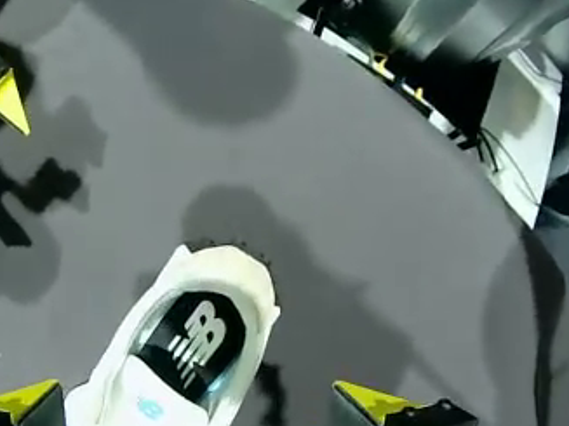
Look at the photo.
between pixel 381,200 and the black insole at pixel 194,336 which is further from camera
Pixel 381,200
